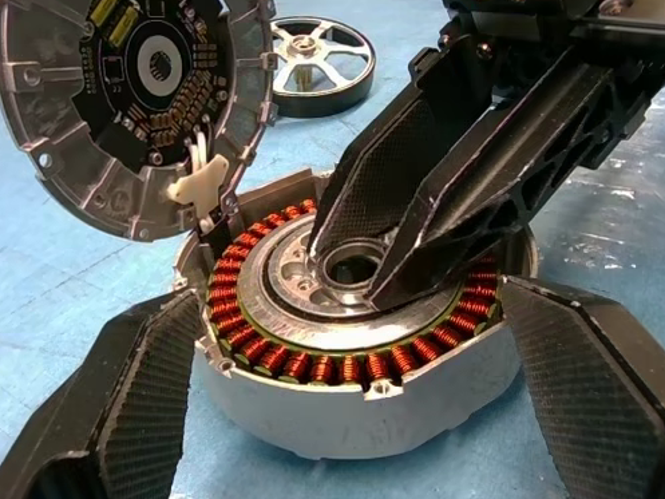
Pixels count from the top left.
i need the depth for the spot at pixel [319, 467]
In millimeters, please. 123 mm
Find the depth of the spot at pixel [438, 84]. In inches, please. 5.6 in
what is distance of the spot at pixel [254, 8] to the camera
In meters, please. 0.145 m
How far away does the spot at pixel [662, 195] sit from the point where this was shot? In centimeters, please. 19.3 cm
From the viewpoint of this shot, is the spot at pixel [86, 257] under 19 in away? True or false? true
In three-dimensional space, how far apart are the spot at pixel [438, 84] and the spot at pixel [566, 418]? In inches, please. 3.6 in
